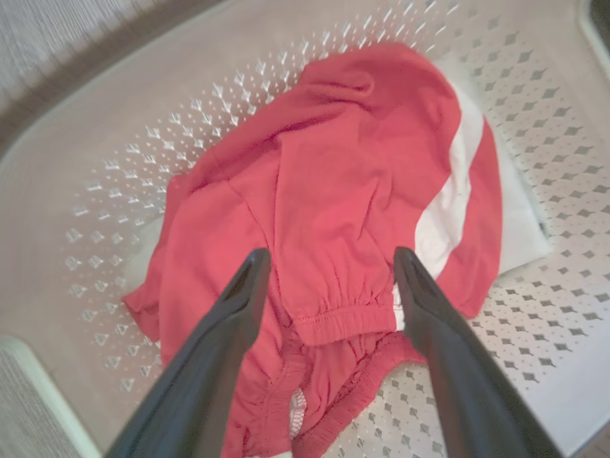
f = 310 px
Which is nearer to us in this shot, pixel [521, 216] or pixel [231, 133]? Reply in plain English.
From the camera's viewpoint, the closer of pixel [521, 216] and pixel [231, 133] is pixel [231, 133].
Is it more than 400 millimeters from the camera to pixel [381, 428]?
no
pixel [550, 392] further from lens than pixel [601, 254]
no
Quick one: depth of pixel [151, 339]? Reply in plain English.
Looking through the camera, pixel [151, 339] is about 187 millimeters away.
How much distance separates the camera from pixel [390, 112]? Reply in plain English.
The estimated depth of pixel [390, 112] from the camera is 196 millimeters.
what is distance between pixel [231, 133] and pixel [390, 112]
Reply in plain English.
Between pixel [231, 133] and pixel [390, 112], the distance is 101 millimeters.
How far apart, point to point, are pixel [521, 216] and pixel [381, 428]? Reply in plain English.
Measured in 3D, the distance from pixel [521, 216] to pixel [381, 428] is 182 millimeters.
